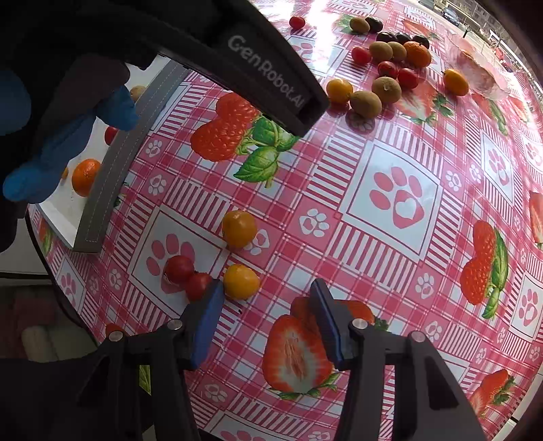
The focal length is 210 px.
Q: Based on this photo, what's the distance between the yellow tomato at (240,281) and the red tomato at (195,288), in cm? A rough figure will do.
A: 3
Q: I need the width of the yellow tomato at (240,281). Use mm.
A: 22
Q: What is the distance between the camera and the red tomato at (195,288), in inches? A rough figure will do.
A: 5
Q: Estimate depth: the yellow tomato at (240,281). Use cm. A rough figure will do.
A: 12
